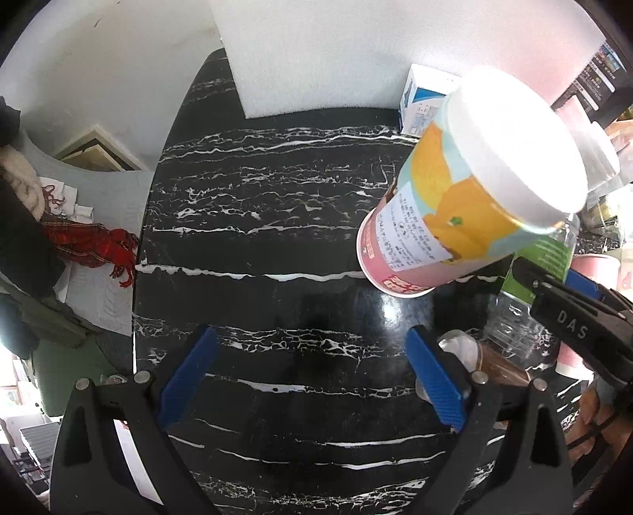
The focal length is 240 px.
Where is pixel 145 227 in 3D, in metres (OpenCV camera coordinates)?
(-0.190, -0.029, 0.229)

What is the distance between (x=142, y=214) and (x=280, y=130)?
1.800 feet

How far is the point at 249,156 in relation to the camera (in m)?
0.238

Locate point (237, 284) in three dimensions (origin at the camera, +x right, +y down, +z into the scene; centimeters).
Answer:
(-6.7, 2.8, 20.9)

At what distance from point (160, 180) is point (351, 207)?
0.733 ft

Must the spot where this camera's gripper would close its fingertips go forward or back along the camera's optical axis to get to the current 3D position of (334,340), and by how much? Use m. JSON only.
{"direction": "forward", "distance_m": 0.064}

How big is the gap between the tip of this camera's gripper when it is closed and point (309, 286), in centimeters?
7.5

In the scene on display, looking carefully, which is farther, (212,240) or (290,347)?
(212,240)

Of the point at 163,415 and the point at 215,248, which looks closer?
the point at 163,415

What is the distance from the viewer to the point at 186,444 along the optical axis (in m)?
0.174

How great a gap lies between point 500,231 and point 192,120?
0.341 meters

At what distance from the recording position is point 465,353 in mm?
133

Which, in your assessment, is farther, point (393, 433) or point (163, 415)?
point (393, 433)

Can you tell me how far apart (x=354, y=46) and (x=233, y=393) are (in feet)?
1.107

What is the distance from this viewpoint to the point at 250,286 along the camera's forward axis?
20.8 cm

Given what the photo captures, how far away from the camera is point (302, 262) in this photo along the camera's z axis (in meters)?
0.210

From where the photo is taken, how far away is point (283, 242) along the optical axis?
21.5 centimetres

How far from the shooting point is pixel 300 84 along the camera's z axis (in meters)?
0.210

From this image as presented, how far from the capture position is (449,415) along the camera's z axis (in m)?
0.062

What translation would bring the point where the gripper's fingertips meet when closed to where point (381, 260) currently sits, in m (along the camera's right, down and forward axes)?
(0.047, -0.030, 0.028)

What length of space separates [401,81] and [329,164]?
0.126m

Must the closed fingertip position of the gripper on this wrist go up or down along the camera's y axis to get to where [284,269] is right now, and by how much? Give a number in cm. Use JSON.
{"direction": "up", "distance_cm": 2.1}

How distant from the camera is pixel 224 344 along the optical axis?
0.651 feet

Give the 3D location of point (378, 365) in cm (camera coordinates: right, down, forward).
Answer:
(5.6, 9.6, 18.7)

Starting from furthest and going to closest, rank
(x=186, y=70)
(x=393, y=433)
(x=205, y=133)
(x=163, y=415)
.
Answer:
(x=186, y=70), (x=205, y=133), (x=393, y=433), (x=163, y=415)

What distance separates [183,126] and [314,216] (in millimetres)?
223

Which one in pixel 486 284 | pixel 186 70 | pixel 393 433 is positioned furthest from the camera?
pixel 186 70
